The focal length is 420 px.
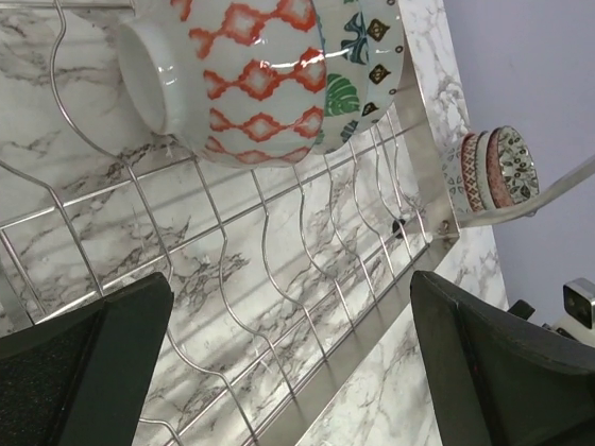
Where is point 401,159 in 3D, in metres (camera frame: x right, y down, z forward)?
(0.127, -0.077, 0.507)

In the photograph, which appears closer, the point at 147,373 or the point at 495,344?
the point at 495,344

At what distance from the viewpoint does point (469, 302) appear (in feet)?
0.353

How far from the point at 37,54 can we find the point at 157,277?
0.535 ft

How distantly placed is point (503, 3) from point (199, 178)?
2.057 feet

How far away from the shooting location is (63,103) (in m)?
0.230

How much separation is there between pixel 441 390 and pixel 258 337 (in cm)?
21.0

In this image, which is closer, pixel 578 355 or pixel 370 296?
pixel 578 355

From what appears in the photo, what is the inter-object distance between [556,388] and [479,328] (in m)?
0.028

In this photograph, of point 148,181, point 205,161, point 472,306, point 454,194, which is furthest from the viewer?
point 454,194

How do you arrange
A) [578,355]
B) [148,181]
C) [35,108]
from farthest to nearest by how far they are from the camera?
[148,181] > [35,108] > [578,355]

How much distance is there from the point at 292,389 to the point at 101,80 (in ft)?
0.846

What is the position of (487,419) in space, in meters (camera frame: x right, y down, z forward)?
(0.041, 0.043, 0.087)

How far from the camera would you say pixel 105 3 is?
254 mm

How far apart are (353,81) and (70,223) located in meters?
0.164

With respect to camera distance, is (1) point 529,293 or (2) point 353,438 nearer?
(2) point 353,438

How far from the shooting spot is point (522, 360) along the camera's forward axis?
7.3cm

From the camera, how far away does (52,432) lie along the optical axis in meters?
0.081

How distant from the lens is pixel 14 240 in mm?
206

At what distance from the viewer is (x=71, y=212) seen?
22.7 centimetres

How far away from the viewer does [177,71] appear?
175 millimetres

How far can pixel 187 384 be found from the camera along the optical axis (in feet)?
0.870

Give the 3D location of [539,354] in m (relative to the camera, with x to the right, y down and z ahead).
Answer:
(0.044, 0.024, 0.073)
